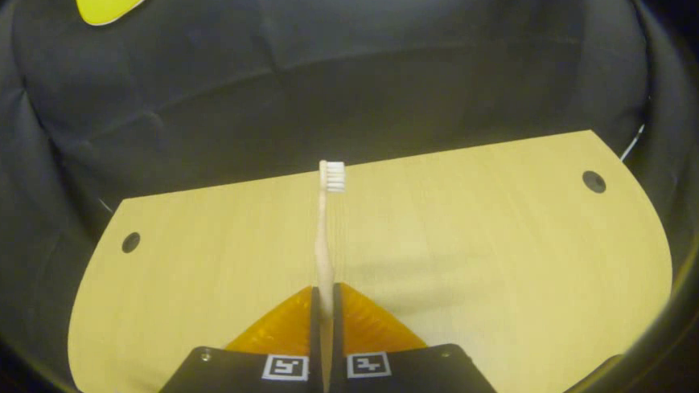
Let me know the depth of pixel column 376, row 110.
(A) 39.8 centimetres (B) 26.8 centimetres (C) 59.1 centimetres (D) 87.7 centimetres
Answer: (A) 39.8 centimetres
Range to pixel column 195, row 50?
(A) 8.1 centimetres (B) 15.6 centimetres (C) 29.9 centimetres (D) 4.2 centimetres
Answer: (C) 29.9 centimetres
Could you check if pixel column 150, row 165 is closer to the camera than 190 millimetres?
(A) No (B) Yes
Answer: (A) No
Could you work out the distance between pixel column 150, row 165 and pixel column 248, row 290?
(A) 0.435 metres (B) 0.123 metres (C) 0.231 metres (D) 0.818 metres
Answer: (A) 0.435 metres
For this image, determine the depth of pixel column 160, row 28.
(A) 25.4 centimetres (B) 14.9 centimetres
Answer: (A) 25.4 centimetres
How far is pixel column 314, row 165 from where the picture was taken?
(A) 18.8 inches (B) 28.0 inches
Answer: (A) 18.8 inches
